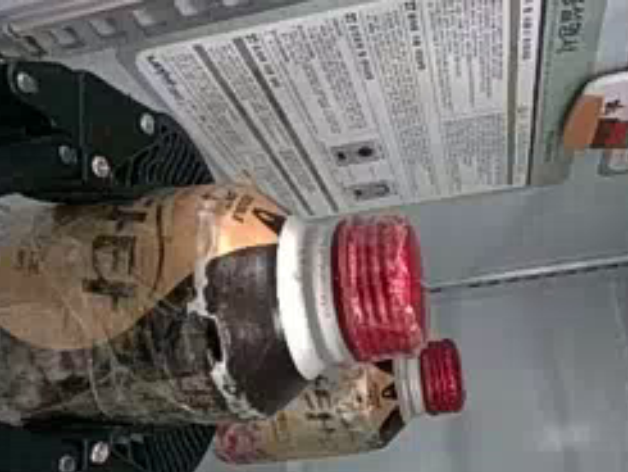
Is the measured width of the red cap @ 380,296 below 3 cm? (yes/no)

Yes.

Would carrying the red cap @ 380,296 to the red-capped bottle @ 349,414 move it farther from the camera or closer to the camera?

Farther.

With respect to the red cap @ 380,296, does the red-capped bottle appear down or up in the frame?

Down.

